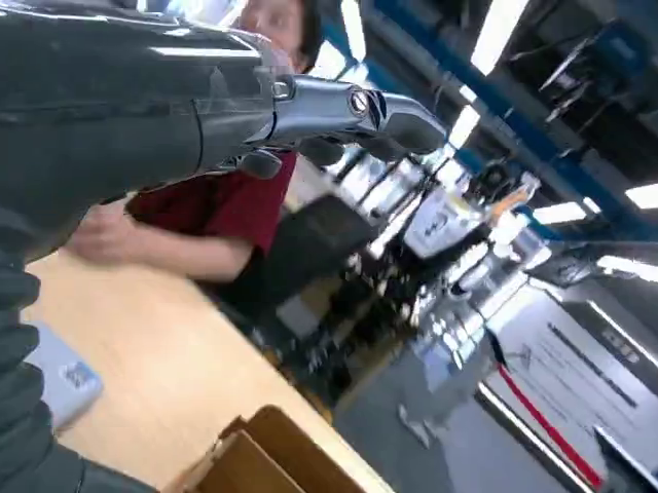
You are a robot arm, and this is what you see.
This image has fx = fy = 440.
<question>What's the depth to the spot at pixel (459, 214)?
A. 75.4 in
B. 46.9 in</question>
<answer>A</answer>
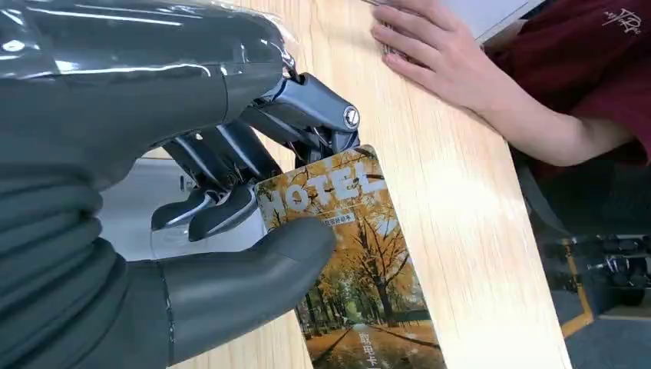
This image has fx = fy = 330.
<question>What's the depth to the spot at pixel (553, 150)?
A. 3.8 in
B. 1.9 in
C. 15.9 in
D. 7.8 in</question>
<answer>C</answer>
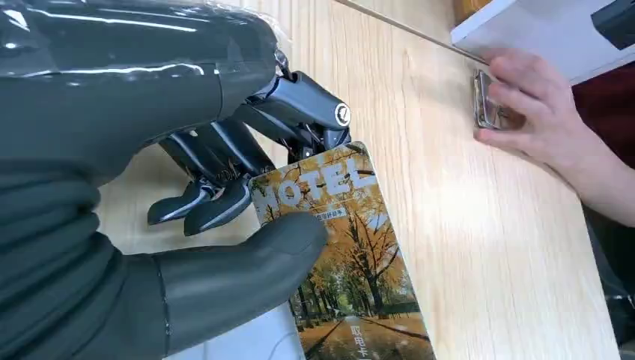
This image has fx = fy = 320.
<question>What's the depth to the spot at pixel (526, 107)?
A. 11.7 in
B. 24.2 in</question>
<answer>A</answer>
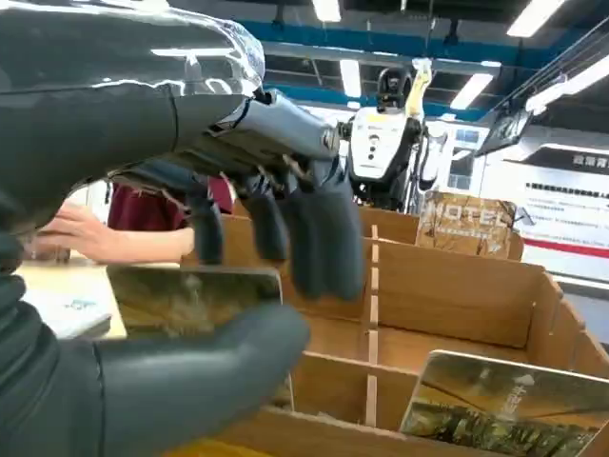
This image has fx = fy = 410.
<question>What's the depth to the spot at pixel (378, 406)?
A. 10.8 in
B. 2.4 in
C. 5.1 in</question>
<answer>C</answer>
